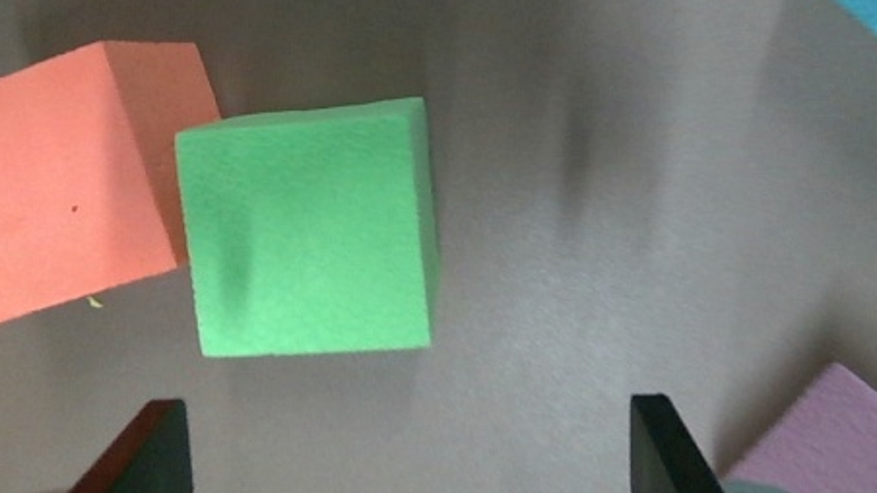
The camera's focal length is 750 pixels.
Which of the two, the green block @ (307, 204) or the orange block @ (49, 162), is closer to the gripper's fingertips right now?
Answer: The green block.
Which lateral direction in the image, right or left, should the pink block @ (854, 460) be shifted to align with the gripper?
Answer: Left.
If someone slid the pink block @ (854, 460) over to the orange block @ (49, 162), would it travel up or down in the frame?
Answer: Up.
